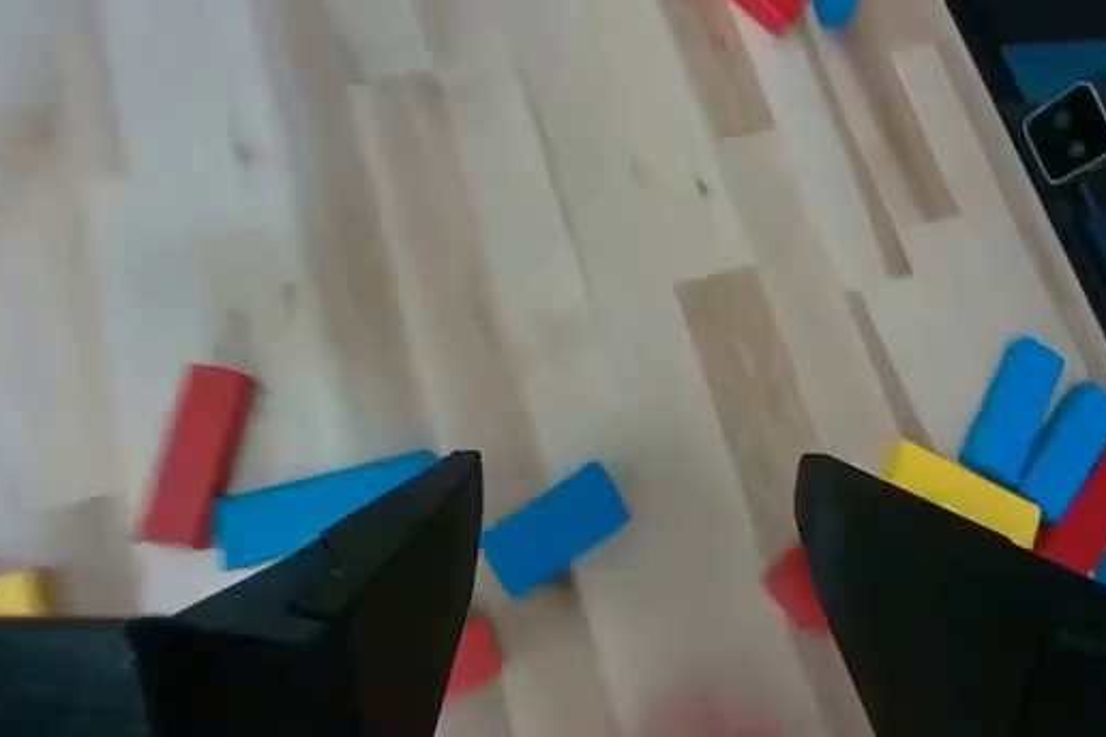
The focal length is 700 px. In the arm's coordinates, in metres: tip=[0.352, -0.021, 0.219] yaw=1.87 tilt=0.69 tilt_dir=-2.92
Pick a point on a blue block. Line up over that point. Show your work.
Blue block: pixel (554, 528)
Going straight down, the gripper lands at: (573, 557)
Gap right in the picture ≈ -0.008 m
Gap up in the picture ≈ 0.011 m
Picture right, in the arm's axes = (cos(yaw), sin(yaw)) = (cos(1.87), sin(1.87)) = (-0.295, 0.956)
Picture up, in the arm's axes = (-sin(yaw), cos(yaw)) = (-0.956, -0.295)
Move = gap right × picture right + gap up × picture up = -0.008 × (-0.295, 0.956) + 0.011 × (-0.956, -0.295) = (-0.008, -0.011) m
New position = tip + move = (0.352, -0.021) + (-0.008, -0.011) = (0.344, -0.032) m
Length of the move = √((-0.008)² + (-0.011)²) = 0.014 m
Lined up before moving (within 0.02 m)? 0.014 < 0.02, so yes
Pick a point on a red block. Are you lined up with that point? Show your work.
Red block: pixel (200, 453)
Going straight down, the gripper lands at: (573, 557)
Gap right in the picture ≈ -0.156 m
Gap up in the picture ≈ 0.041 m
Picture right, in the arm's axes = (cos(yaw), sin(yaw)) = (cos(1.87), sin(1.87)) = (-0.295, 0.956)
Picture up, in the arm's axes = (-sin(yaw), cos(yaw)) = (-0.956, -0.295)
Move = gap right × picture right + gap up × picture up = -0.156 × (-0.295, 0.956) + 0.041 × (-0.956, -0.295) = (0.007, -0.161) m
New position = tip + move = (0.352, -0.021) + (0.007, -0.161) = (0.359, -0.182) m
Length of the move = √(0.007² + (-0.161)²) = 0.161 m
Lined up (within 0.02 m)? 0.161 ≥ 0.02, so no
